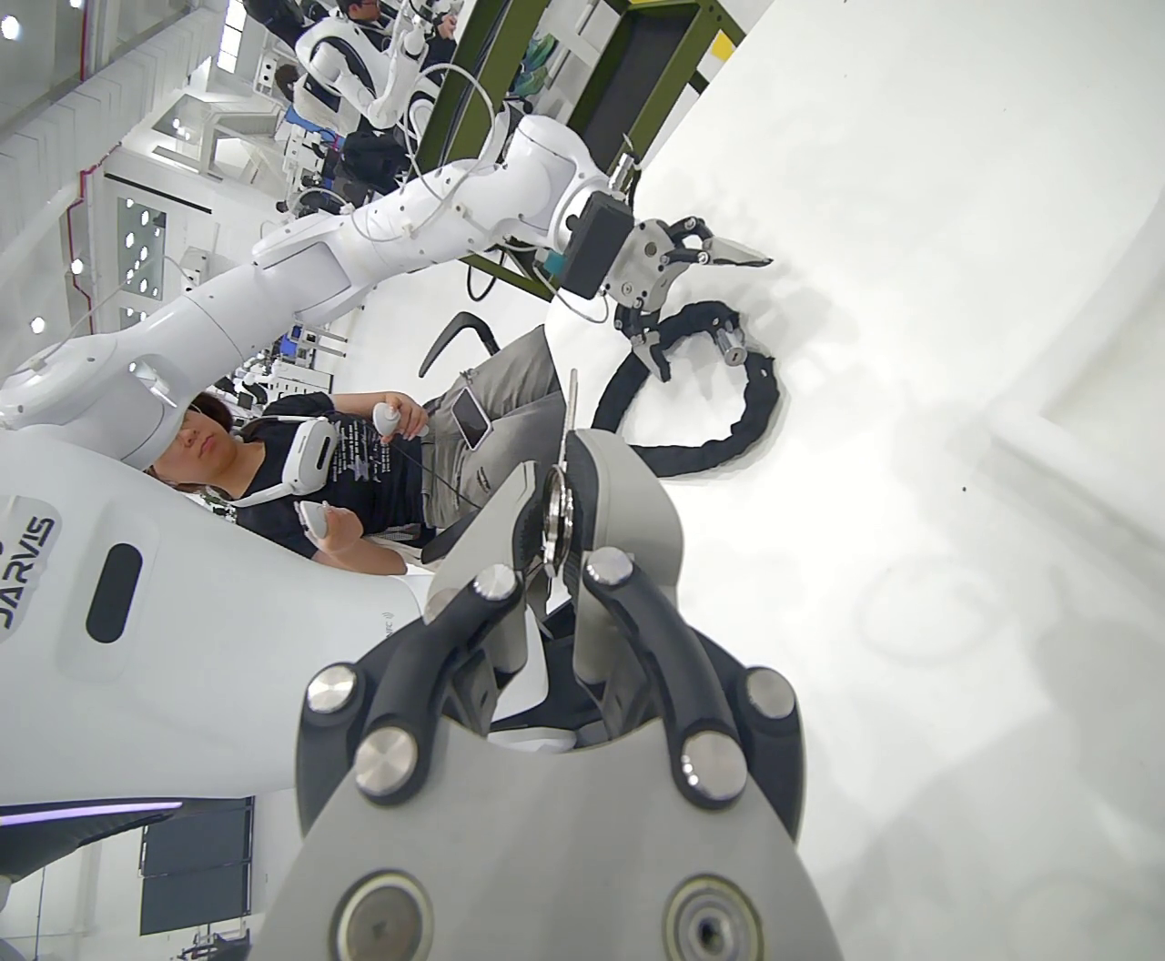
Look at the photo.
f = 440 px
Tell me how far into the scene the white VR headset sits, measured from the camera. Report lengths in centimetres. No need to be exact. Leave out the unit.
80

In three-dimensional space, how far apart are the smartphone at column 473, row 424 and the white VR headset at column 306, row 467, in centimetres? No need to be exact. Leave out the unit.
33

